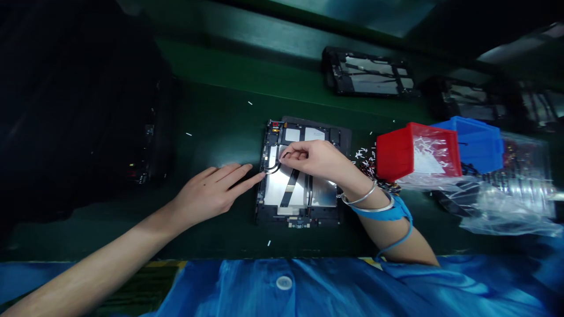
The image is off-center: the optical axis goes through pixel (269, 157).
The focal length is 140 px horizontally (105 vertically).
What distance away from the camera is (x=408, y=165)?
22.8 centimetres

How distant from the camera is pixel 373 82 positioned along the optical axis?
32.7cm

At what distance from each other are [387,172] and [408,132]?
0.102 metres

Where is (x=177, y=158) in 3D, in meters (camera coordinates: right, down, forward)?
(-0.152, 0.002, 0.227)

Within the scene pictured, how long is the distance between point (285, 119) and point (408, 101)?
0.345 metres

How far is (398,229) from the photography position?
18.9 centimetres

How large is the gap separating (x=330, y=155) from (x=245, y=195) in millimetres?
151

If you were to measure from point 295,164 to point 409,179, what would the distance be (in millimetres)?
214

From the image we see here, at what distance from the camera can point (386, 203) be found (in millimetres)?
173

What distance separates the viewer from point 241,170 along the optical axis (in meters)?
0.199

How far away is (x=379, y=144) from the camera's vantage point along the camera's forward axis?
0.294 m

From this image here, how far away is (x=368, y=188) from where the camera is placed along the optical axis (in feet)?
0.544

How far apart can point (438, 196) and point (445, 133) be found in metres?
0.189

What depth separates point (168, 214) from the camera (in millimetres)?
171

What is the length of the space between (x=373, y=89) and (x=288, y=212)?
0.404 meters

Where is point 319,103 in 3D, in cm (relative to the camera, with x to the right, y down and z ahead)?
(10.7, -15.3, 29.1)

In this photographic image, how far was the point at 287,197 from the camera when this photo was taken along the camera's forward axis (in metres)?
0.231

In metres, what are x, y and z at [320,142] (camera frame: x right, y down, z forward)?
(0.071, -0.027, 0.186)
